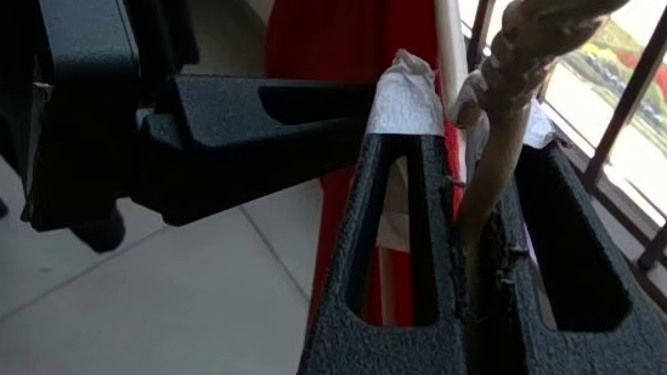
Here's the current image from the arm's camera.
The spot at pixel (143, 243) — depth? 1.50 m
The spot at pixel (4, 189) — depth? 1.54 m
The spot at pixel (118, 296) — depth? 1.44 m
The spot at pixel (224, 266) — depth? 1.47 m
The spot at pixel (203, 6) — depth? 1.74 m
